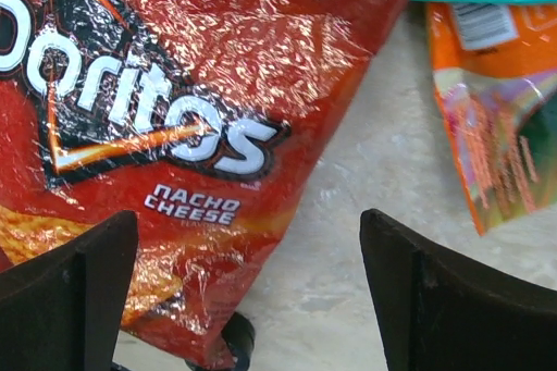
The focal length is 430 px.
How far apart sideways are the gripper tips and the chip bag @ 160,62, and in what direction? (in inches)
left: 1

Give the distance from the end effector fingertips to the packet @ 512,65. (in inches)
4

Advance the TCP 2.3 inches along its approach direction: would it remain short of the chip bag @ 160,62?
No

